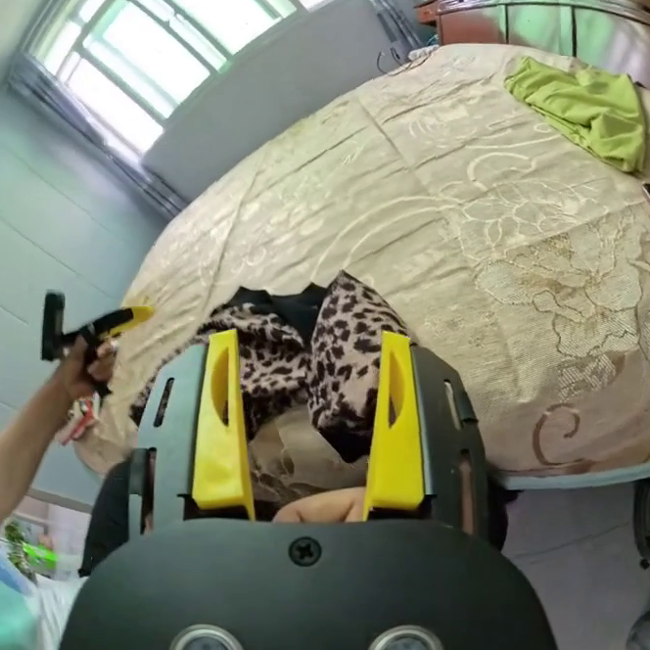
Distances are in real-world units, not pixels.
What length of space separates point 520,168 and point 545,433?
453mm

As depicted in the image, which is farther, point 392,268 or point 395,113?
point 395,113

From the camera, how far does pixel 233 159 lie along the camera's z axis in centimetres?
215.2

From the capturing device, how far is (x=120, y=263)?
2095mm

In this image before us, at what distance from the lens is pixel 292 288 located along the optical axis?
532mm

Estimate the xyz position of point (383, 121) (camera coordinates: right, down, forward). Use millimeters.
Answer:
(207, -705, 793)

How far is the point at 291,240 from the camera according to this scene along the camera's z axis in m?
0.649

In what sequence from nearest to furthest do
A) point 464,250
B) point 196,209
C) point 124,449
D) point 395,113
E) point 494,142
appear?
1. point 464,250
2. point 494,142
3. point 124,449
4. point 395,113
5. point 196,209

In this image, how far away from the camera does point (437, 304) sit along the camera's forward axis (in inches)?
13.09

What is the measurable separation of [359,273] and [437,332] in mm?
182

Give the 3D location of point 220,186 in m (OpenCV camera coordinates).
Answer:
(-0.660, -0.904, 1.563)

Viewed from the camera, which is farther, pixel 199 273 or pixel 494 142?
pixel 199 273

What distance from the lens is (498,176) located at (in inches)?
15.81

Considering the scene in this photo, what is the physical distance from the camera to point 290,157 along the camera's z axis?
3.519 feet

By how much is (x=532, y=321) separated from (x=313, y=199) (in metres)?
0.621

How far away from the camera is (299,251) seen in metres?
0.597

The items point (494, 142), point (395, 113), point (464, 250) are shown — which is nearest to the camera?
point (464, 250)

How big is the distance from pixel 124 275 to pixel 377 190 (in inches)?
98.75

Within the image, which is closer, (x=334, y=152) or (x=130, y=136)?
(x=334, y=152)

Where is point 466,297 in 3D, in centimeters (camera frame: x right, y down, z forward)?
(17.6, -3.7, 31.5)

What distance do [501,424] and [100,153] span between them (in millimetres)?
3519

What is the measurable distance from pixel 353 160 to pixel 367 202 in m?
0.270

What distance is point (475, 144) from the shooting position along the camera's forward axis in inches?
19.27
